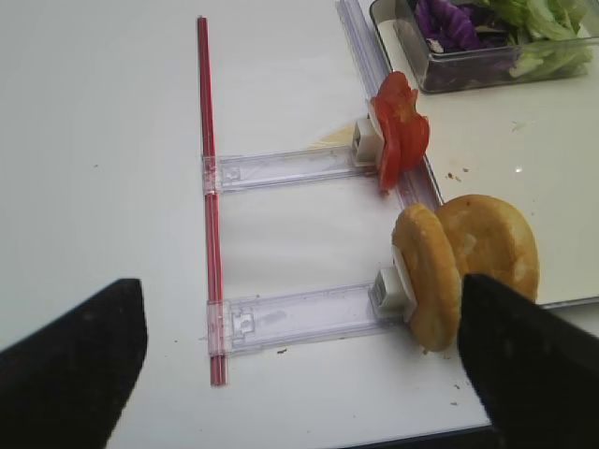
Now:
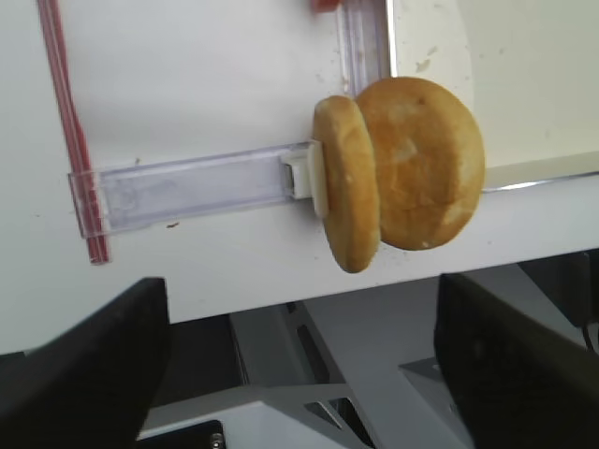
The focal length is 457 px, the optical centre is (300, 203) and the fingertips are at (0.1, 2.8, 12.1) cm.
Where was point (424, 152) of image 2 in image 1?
[482, 236]
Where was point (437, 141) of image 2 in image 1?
[488, 222]
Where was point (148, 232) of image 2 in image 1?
[261, 357]
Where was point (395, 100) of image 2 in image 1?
[450, 213]
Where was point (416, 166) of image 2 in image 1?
[480, 251]
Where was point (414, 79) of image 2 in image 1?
[459, 198]
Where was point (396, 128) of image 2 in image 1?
[456, 231]
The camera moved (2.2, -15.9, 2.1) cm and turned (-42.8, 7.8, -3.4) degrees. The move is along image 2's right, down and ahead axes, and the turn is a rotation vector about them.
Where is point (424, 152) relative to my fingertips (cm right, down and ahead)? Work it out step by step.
Same point in image 1: (482, 236)
Lens distortion: small
Without the rotation = (482, 236) rotated by (42.8, -7.8, 3.4) degrees = (456, -141)
Disparity in y = -141 - 152 = -293 px
Pixels from centre = -141 - 203 = -344 px
Depth = (focal length · move down - pixels from centre · move ahead) / disparity = (457 · (-15.9) - (-344) · 2.1) / (-293) = (-7266.3 - (-722.4)) / (-293) = -6543.9 / (-293) = 22.3 cm
Right of the camera = (x - centre x) · depth / focal length = (424 - 300) · 22.3 / 457 = 6.1 cm
Down from the camera = (y - centre y) · depth / focal length = (152 - 203) · 22.3 / 457 = -2.5 cm
Offset = (right, down, depth) - fingertips = (6.1, -2.5, 22.3) - (0.1, 2.8, 12.1) = (6.0, -5.3, 10.2) cm
Would closing now pinch that exact spot? no
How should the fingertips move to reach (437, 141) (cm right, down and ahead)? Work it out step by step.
Same point in image 1: (488, 222)
Lens distortion: small
Without the rotation = (488, 222) rotated by (42.8, -7.8, 3.4) degrees = (469, -161)
Disparity in y = -161 - 141 = -302 px
Pixels from centre = -161 - 203 = -364 px
Depth = (focal length · move down - pixels from centre · move ahead) / disparity = (457 · (-15.9) - (-364) · 2.1) / (-302) = (-7266.3 - (-764.4)) / (-302) = -6501.9 / (-302) = 21.5 cm
Right of the camera = (x - centre x) · depth / focal length = (437 - 300) · 21.5 / 457 = 6.4 cm
Down from the camera = (y - centre y) · depth / focal length = (141 - 203) · 21.5 / 457 = -2.9 cm
Offset = (right, down, depth) - fingertips = (6.4, -2.9, 21.5) - (0.1, 2.8, 12.1) = (6.3, -5.7, 9.4) cm
Would closing now pinch that exact spot? no
